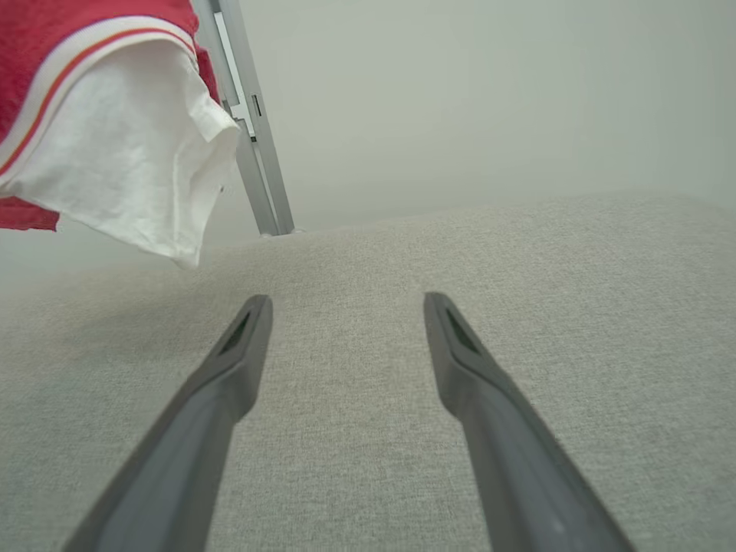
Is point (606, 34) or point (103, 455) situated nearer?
point (103, 455)

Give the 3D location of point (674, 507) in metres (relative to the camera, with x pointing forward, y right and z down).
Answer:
(0.171, 0.134, 0.101)

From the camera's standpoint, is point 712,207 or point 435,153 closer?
point 712,207

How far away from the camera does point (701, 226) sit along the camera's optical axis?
0.368 m

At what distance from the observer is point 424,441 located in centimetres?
20.5

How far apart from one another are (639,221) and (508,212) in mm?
119

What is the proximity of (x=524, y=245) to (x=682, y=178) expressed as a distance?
62.7 centimetres

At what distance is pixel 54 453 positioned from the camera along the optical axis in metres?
0.218

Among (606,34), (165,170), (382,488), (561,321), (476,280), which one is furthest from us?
(606,34)

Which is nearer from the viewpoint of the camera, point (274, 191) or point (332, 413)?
point (332, 413)

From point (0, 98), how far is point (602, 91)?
79.9 centimetres

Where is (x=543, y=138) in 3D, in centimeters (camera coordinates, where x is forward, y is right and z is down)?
(70.5, 31.4, -24.7)

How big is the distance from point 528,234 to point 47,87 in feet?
1.248

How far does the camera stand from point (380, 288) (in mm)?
322

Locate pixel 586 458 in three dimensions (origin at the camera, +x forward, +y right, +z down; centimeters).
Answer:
(19.2, 10.6, 9.0)

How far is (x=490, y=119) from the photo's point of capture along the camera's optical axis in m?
0.681

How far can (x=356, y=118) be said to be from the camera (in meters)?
0.667

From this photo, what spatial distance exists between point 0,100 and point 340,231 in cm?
32.1

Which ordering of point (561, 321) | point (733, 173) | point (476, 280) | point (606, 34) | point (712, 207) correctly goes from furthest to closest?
point (733, 173) → point (606, 34) → point (712, 207) → point (476, 280) → point (561, 321)

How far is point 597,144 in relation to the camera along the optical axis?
0.716 meters

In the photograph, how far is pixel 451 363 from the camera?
8.6 cm

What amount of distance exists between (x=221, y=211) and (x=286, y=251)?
1.311ft

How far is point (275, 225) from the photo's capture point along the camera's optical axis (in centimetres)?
76.9
